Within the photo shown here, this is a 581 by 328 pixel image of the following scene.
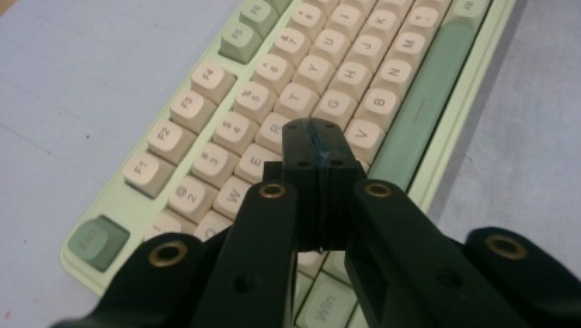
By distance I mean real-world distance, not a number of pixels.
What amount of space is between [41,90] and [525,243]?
297 millimetres

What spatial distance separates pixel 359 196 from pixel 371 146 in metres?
0.065

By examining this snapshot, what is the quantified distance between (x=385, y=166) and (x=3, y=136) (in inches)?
10.22

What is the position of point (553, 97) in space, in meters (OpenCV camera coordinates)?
(0.140, -0.035, 0.160)

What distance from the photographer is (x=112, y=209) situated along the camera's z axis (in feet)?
0.477

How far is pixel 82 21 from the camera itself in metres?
0.251

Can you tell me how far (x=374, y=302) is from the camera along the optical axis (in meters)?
0.071

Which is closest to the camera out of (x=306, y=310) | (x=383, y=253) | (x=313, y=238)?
(x=383, y=253)

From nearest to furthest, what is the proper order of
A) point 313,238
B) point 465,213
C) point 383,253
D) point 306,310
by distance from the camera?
point 383,253, point 313,238, point 306,310, point 465,213

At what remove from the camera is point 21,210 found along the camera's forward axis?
190 millimetres

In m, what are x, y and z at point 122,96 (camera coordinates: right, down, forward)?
(-0.117, -0.048, 0.212)

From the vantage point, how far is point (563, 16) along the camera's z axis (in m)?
0.178

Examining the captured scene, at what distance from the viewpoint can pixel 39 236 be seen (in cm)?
18.1

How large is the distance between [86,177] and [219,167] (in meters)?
0.109

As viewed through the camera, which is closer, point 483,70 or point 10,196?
point 483,70

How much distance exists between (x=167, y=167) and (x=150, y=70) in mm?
107

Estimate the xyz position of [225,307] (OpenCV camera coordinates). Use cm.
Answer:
(-1.0, 2.3, 4.8)

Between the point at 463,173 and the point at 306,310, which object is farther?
the point at 463,173

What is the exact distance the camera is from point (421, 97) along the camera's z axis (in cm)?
14.2

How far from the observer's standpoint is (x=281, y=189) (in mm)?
79

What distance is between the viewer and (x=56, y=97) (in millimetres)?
223

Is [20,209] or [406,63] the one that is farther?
[20,209]
